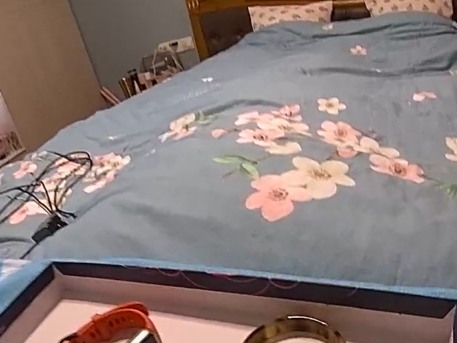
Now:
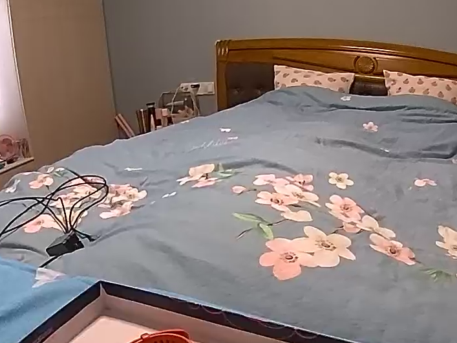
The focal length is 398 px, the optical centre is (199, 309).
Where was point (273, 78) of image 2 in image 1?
[250, 20]
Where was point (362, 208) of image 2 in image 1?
[359, 130]
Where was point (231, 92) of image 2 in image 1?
[210, 42]
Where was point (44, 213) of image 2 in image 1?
[29, 200]
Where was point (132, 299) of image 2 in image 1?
[91, 275]
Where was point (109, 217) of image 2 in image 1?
[94, 190]
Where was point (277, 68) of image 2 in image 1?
[252, 10]
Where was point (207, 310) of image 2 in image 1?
[166, 273]
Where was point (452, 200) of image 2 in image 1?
[456, 110]
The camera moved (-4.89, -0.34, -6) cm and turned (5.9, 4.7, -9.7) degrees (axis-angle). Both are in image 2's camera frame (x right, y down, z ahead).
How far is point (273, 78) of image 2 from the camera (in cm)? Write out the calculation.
Same point in image 1: (250, 20)
Lens distortion: too large to triangulate
Estimated depth: about 191.9 cm
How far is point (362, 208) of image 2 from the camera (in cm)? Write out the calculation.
Same point in image 1: (359, 130)
Lens distortion: too large to triangulate
Estimated depth: about 73.9 cm
